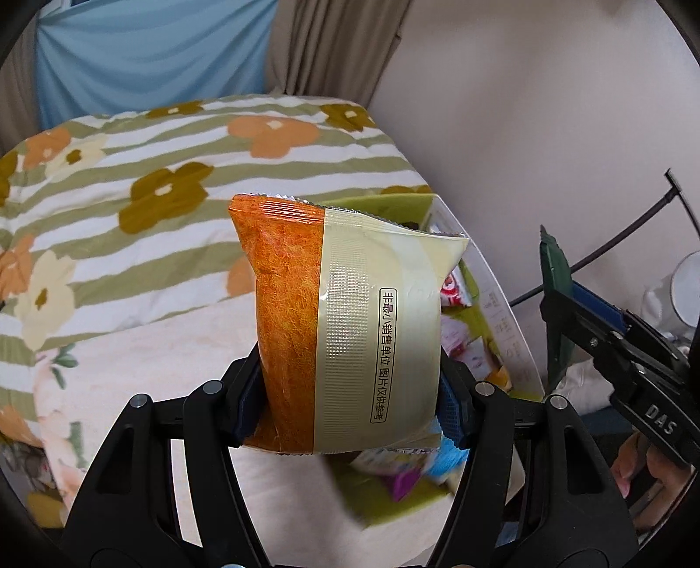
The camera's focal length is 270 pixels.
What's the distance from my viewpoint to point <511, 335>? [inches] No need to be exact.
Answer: 10
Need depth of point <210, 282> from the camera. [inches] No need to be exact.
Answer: 20
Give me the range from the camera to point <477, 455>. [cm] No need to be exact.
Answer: 5
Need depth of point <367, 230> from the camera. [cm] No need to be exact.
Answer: 9
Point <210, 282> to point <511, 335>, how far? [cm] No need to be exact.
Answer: 53
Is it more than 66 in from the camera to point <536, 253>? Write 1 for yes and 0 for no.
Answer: 0
